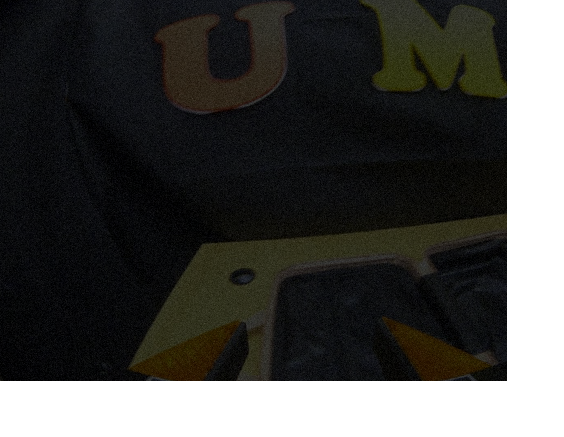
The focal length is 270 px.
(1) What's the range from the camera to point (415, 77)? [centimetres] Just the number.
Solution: 38.7
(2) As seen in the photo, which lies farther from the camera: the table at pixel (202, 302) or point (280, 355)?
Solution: table at pixel (202, 302)
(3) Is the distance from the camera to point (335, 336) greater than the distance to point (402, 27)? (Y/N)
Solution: N
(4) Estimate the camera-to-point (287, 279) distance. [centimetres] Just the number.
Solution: 34.1
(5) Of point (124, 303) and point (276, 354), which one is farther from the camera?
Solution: point (124, 303)
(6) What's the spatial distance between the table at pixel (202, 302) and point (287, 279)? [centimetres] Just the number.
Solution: 15.6
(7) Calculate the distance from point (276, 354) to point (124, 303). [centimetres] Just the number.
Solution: 48.4
